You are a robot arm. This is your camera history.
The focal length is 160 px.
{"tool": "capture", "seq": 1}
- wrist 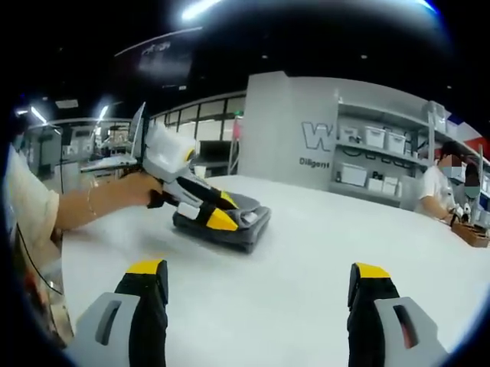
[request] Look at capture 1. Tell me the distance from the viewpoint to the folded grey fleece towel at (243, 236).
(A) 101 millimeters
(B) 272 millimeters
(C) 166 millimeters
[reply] B
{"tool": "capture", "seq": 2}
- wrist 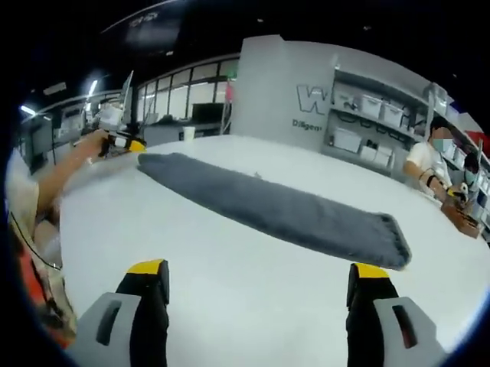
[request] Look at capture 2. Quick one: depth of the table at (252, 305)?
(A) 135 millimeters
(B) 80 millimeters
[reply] A
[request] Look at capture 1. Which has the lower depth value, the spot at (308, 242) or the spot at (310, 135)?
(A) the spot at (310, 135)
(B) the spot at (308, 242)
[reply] B
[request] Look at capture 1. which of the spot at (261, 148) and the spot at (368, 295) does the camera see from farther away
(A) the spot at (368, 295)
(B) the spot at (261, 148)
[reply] B
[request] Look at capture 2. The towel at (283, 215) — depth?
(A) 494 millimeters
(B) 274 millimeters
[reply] B
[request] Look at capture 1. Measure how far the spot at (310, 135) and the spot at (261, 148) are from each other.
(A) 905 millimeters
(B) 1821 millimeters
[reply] A
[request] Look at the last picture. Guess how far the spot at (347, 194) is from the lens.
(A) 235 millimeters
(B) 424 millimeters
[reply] B
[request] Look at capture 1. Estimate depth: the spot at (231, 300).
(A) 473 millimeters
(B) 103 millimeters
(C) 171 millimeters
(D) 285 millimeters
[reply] C
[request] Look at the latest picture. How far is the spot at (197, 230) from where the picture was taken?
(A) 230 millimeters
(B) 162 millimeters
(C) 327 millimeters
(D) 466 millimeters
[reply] A
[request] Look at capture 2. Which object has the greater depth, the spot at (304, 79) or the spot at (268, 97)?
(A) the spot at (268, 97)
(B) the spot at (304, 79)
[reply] A
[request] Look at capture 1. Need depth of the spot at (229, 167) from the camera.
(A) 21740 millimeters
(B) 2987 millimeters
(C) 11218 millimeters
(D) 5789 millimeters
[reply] B
